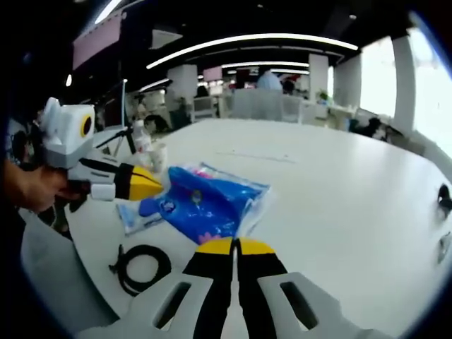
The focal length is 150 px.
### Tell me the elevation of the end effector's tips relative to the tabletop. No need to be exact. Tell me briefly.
The fingertips are 11 centimetres off the tabletop.

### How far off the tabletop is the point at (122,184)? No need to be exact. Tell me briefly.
The point at (122,184) is 15 centimetres above the tabletop.

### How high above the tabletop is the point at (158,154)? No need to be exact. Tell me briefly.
Relative to the tabletop, the height of the point at (158,154) is 7 centimetres.

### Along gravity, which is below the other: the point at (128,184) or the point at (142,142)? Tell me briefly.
Of the point at (128,184) and the point at (142,142), the point at (142,142) is lower.

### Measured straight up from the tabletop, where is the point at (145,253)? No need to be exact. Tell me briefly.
Relative to the tabletop, the height of the point at (145,253) is 0 centimetres.

